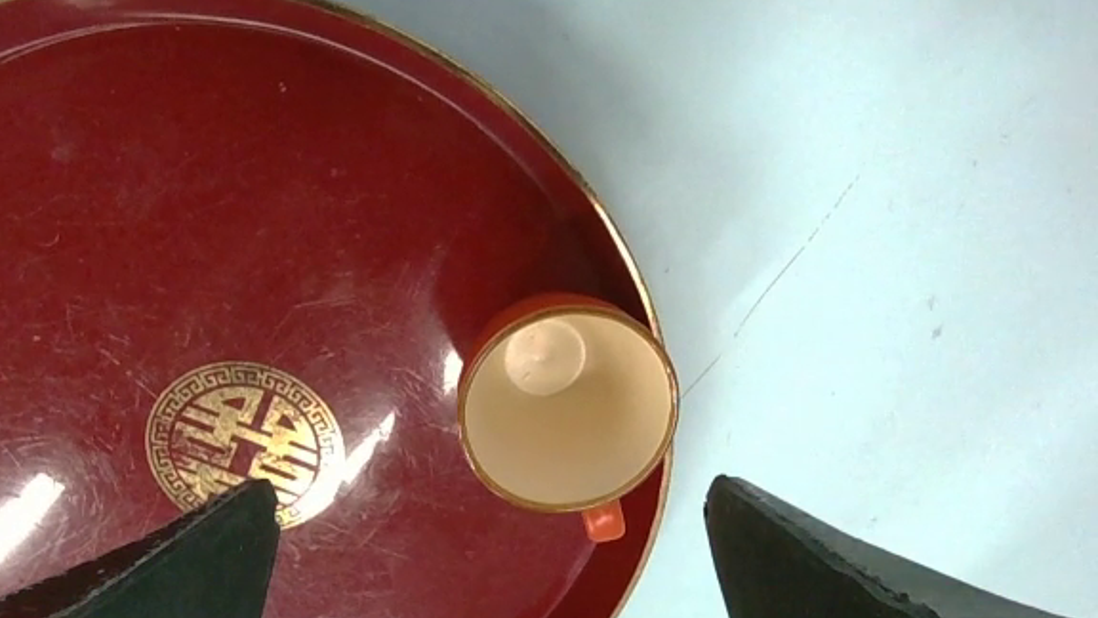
**Question:** Is a left pan the correct fix for the red plate seen at [107, 231] being off-centre?
**Answer:** Yes

**Question:** Rotating the image by a half turn, which half holds the red plate seen at [107, 231], left or right?
**Answer:** Right

